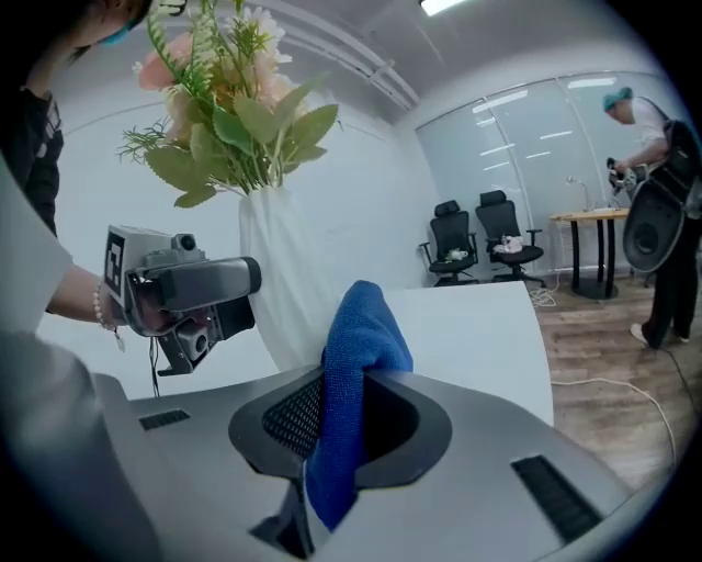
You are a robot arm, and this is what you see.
From where this photo was taken, how far away is the point at (423, 195), in cm? -> 207.4 cm
Hey, which is nearer the camera, the point at (455, 179) or the point at (348, 283)? -> the point at (348, 283)
How far into the scene is the point at (349, 228), counting from the camera, in cm? -> 117.3 cm
